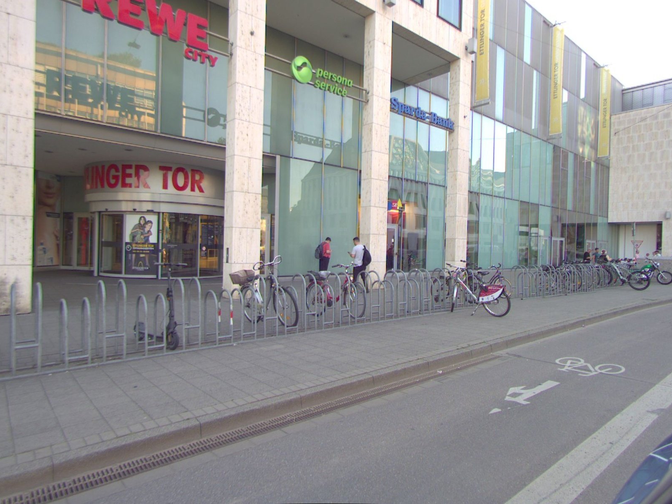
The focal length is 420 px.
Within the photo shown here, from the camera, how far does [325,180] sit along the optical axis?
671 inches

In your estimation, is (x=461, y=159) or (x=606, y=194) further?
(x=606, y=194)

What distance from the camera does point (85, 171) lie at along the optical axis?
51.5 feet

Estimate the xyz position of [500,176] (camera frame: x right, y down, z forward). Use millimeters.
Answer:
(10237, -4529, 26082)

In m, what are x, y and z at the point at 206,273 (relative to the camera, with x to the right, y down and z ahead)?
(-5.70, 0.89, 18.20)

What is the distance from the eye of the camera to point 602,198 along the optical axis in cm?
3760

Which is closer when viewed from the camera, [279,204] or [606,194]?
[279,204]

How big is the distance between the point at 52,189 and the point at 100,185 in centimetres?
537

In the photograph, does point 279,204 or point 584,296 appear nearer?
point 584,296

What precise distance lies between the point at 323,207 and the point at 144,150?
687 centimetres

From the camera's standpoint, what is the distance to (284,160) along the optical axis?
51.4 ft

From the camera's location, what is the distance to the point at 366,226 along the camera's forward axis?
1425 centimetres

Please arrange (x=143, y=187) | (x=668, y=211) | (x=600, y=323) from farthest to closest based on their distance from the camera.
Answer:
(x=668, y=211), (x=143, y=187), (x=600, y=323)

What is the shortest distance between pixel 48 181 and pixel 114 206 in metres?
5.70

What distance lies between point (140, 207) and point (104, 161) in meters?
2.06

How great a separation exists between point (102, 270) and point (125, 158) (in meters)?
5.60

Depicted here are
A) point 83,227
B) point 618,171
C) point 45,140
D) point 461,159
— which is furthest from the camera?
point 618,171

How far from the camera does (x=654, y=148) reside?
37.0m

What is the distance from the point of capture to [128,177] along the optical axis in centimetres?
1470

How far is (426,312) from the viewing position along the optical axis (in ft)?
31.0

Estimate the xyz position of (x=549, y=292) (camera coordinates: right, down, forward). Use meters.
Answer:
(7.09, 1.31, 14.02)

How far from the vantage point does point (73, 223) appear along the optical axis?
61.6ft

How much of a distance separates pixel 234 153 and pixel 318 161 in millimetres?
6405
